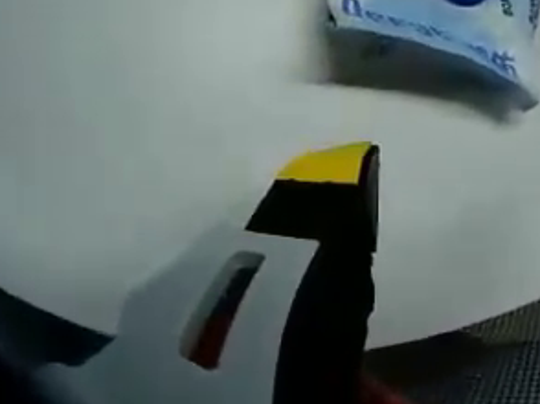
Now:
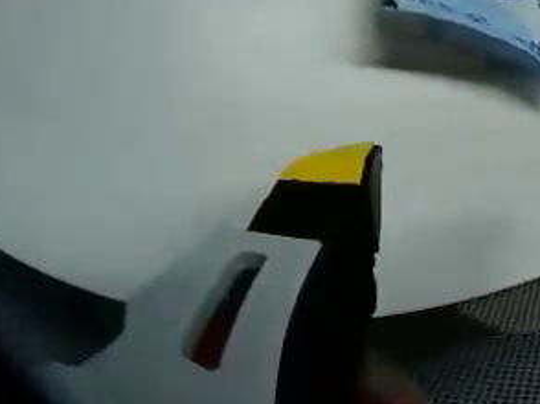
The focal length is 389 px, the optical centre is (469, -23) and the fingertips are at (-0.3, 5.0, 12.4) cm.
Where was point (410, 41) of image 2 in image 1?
[359, 58]
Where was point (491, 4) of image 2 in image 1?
[449, 13]
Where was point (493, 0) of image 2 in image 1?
[452, 9]
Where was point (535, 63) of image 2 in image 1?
[496, 77]
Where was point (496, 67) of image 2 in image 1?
[455, 81]
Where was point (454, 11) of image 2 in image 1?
[404, 26]
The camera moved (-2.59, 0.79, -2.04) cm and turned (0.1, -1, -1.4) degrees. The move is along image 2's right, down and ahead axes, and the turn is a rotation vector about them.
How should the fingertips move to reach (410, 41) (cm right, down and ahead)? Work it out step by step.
In image 1: (359, 58)
Lens distortion: too large to triangulate
Depth ≈ 17.1 cm
Right of the camera = (x - centre x) × depth / focal length = (410 - 469) × 17.1 / 389 = -2.6 cm
Down from the camera = (y - centre y) × depth / focal length = (41 - (-23)) × 17.1 / 389 = 2.8 cm
From the fingertips = (right, down, depth) - fingertips = (-2.6, 2.8, 17.1) - (-0.3, 5.0, 12.4) = (-2.3, -2.2, 4.7) cm
Between the fingers? no
